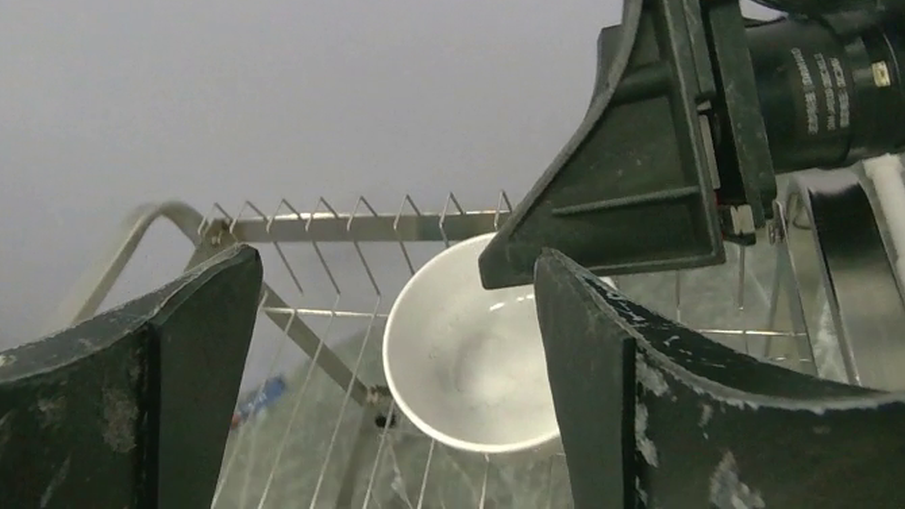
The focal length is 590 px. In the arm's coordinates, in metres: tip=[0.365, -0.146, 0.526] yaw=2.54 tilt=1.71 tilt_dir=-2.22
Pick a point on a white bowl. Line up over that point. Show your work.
White bowl: at (462, 353)
Spot straight below the gripper: (504, 461)
Error right in the image ≈ -0.018 m
Error up in the image ≈ 0.060 m
Image right, in the arm's axes = (cos(yaw), sin(yaw)) = (cos(2.54), sin(2.54)) = (-0.824, 0.566)
Image up, in the arm's axes = (-sin(yaw), cos(yaw)) = (-0.566, -0.824)
Move = error right · image right + error up · image up = -0.018 · (-0.824, 0.566) + 0.060 · (-0.566, -0.824) = (-0.019, -0.060) m
Target = tip + move = (0.365, -0.146) + (-0.019, -0.060) = (0.346, -0.206) m
Distance to move = √((-0.019)² + (-0.060)²) = 0.063 m
Lined up to begin with (within 0.02 m)? 0.063 ≥ 0.02, so no
